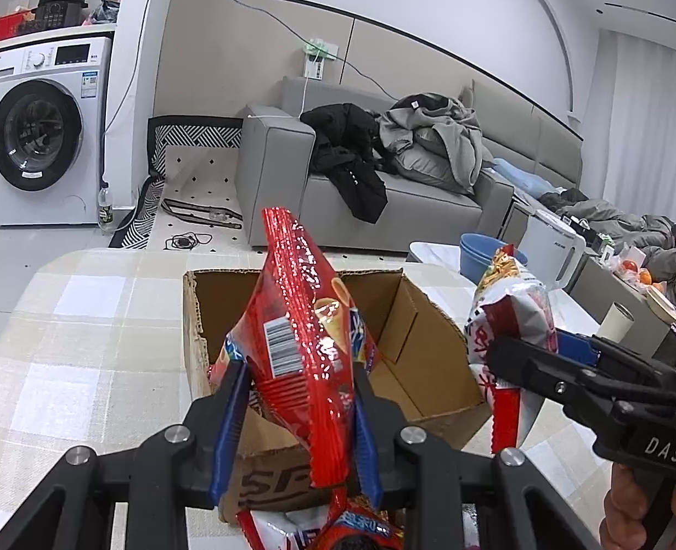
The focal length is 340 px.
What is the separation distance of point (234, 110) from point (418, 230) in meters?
1.617

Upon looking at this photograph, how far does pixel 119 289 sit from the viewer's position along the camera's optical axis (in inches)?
16.80

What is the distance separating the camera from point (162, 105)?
2035 millimetres

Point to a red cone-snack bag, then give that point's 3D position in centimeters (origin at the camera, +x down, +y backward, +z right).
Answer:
[300,323], at (1.6, -10.8, -1.2)

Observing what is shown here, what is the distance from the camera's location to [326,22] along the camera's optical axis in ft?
6.928

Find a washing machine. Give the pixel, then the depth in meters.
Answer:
(37, 142), 1.259 meters

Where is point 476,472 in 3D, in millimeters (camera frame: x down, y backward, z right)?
(47, -66, 35)

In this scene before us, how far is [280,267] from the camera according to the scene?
0.390ft

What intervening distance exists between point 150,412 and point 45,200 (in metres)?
2.073

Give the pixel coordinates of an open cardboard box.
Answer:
(421, 323)

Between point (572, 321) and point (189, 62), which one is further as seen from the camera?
point (189, 62)

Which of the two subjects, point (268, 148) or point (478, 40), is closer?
point (268, 148)

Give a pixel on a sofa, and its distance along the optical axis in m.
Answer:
(415, 202), 2.109 m

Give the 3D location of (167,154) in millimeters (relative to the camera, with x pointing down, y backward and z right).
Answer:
(-954, -2263, -1294)

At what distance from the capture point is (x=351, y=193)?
1865 millimetres

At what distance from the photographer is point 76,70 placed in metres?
1.157

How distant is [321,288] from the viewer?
0.118 metres

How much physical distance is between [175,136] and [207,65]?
61.2 centimetres

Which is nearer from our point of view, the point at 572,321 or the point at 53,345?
the point at 53,345

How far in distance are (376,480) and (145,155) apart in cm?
266.7

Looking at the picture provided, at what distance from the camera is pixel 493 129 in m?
3.089
